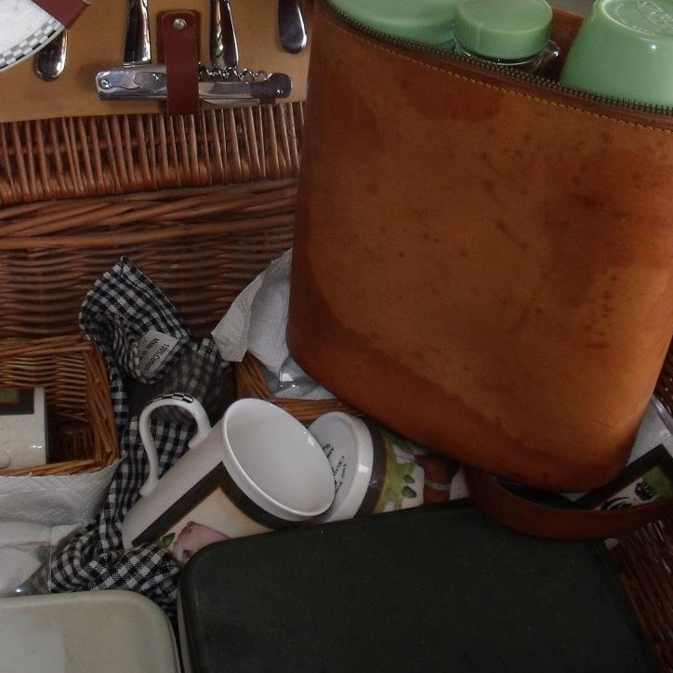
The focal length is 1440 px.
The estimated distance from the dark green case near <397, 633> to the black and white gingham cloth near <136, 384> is 24.1 centimetres.
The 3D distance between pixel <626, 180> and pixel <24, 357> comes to 39.7 centimetres.
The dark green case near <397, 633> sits 64.4 centimetres from the camera.
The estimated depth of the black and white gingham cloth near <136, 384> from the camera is 82.9 centimetres.
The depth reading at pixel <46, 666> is 64.3 centimetres.
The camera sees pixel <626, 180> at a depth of 59.6 centimetres.
